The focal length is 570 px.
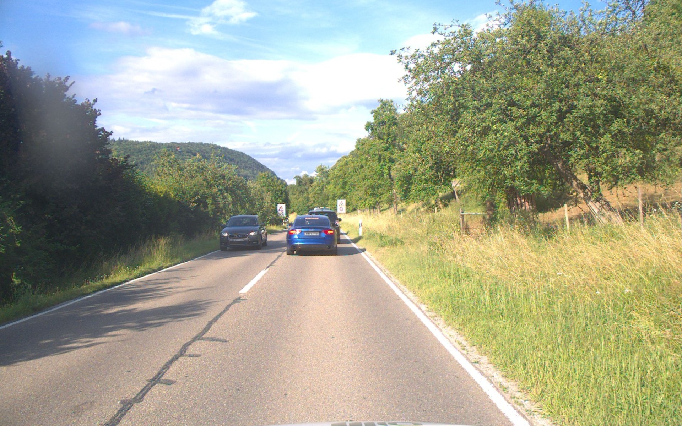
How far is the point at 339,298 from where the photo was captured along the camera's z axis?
10.2m

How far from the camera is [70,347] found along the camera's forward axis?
656 centimetres

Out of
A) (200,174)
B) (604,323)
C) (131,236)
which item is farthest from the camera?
(200,174)

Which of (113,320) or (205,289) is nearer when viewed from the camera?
(113,320)

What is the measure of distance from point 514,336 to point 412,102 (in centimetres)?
977

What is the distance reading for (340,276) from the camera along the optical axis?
13.7 m

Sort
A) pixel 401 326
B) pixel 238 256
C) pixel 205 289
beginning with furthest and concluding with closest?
pixel 238 256, pixel 205 289, pixel 401 326

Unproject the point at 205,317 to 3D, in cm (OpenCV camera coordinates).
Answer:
(-205, 149, 831)

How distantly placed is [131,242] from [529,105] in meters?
21.2

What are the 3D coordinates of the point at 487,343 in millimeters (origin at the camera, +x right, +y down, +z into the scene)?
(1621, 1468, 6605)

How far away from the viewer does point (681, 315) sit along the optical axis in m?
5.66

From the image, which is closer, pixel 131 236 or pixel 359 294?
pixel 359 294

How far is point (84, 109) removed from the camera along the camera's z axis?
1894 cm

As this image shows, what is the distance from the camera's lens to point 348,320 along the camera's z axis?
8.09 metres

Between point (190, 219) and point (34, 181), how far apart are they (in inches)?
781

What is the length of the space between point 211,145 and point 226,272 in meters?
31.2

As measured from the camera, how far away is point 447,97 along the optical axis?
1359 cm

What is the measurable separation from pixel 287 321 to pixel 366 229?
27.6 meters

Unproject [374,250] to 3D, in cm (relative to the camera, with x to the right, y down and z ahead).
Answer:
(108, 153, 2247)

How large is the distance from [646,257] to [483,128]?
21.5ft

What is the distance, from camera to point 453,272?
11.8 m

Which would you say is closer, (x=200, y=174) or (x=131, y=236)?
(x=131, y=236)

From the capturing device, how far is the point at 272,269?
1524cm
